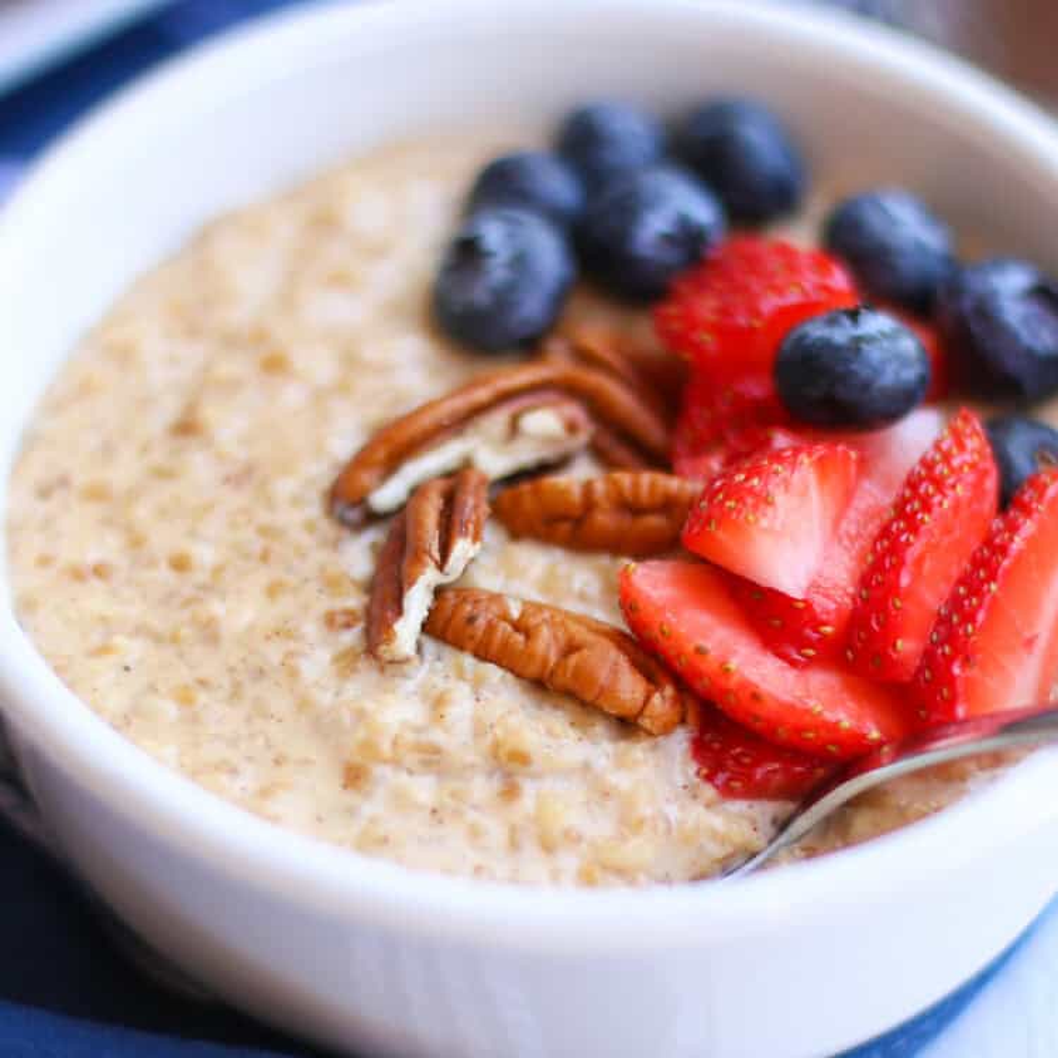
What depth does the camera see pixel (x=1055, y=550) at? (Unit: cm) Leave out the unit.
21.3

What depth does the camera see the red strawberry slice at (x=748, y=666) at? (Unit: cm) Leave out the unit.
21.3

What depth does the camera see the pecan half at (x=466, y=409) at? (Unit: cm) Leave out the unit.
24.0

What depth does the camera see the blueberry at (x=851, y=370) at? (Unit: cm) Leave out the unit.
22.7

What depth does the camera see pixel (x=967, y=232) at? (Unit: cm) Leave out the unit.
27.2

What depth does the camera see pixel (x=98, y=349) at? (Unit: cm) Leave out the unit.
26.0

